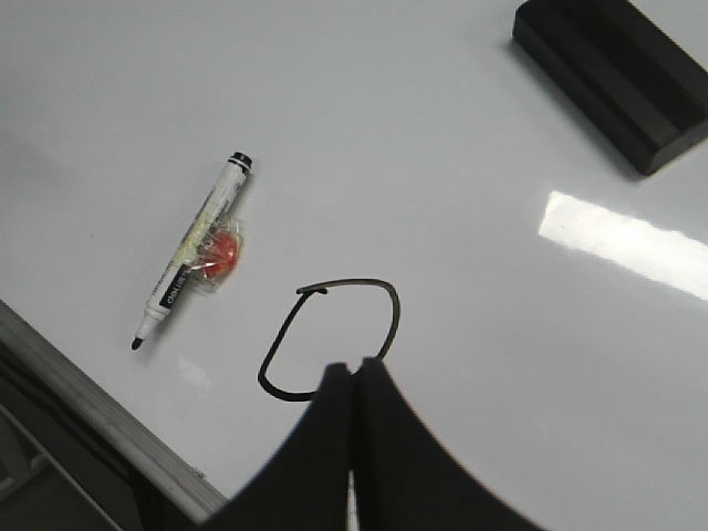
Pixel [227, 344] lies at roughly 34.4 centimeters from the camera.
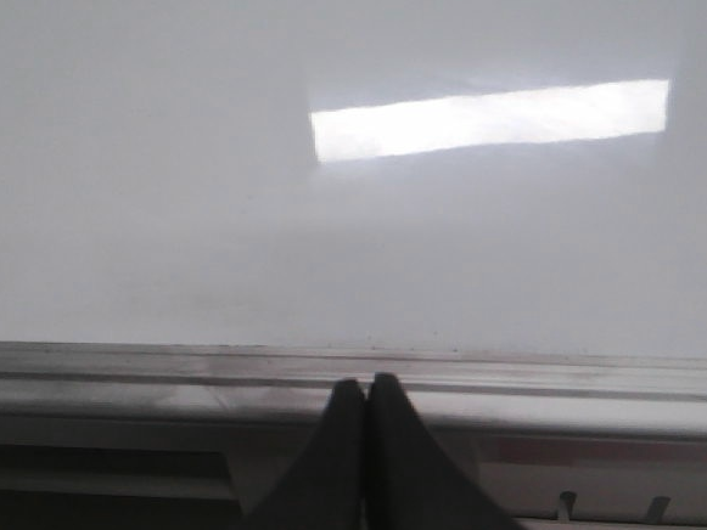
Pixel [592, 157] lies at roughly 18.9 centimeters from the camera.
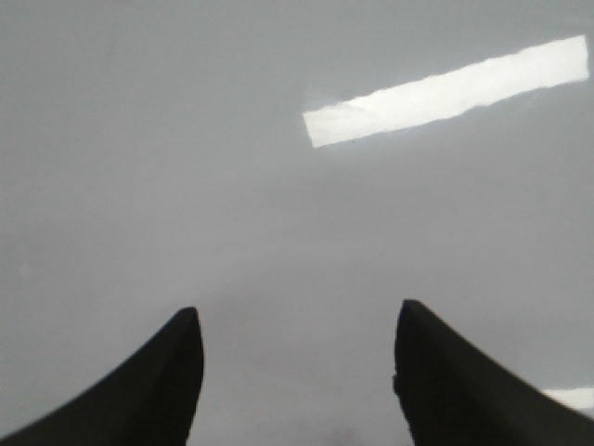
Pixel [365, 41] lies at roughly 26.0 centimeters from the camera.
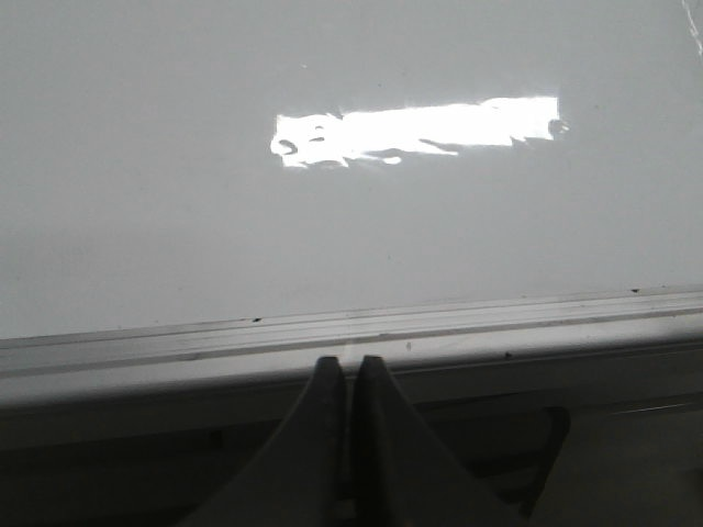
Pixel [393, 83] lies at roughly 20.0 centimeters from the camera.
